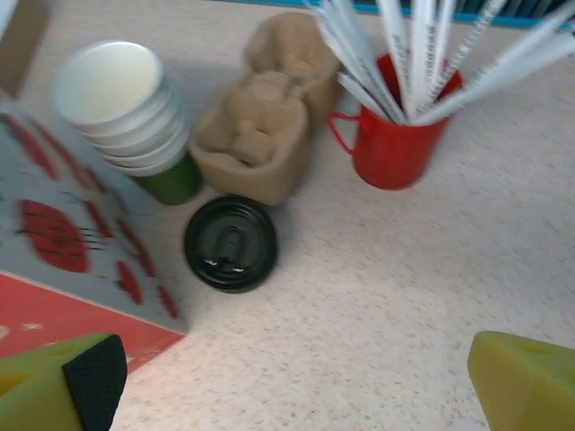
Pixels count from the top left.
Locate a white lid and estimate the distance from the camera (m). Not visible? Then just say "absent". absent
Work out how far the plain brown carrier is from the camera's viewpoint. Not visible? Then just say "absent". 0.376m
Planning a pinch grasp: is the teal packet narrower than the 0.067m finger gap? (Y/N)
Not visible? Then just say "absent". absent
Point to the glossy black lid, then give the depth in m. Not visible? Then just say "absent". (231,243), 0.349m
